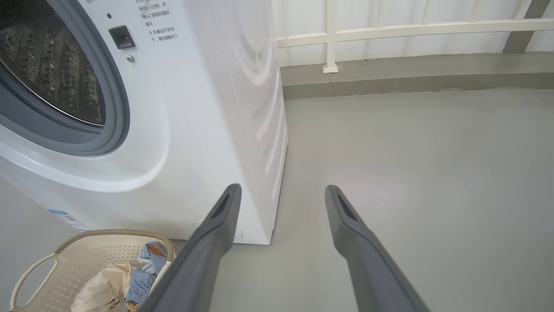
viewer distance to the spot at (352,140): 28 in.
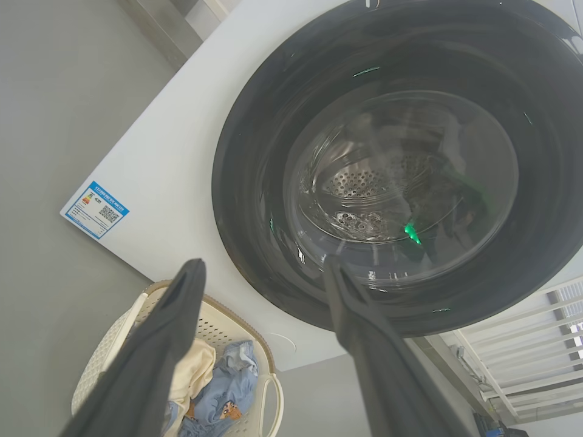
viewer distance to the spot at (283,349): 22 in.
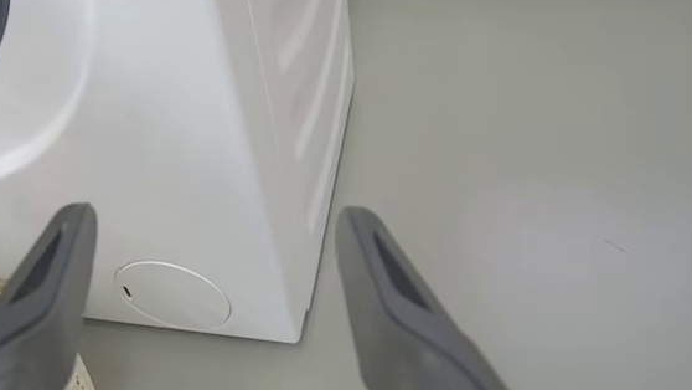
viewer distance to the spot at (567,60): 32 in.
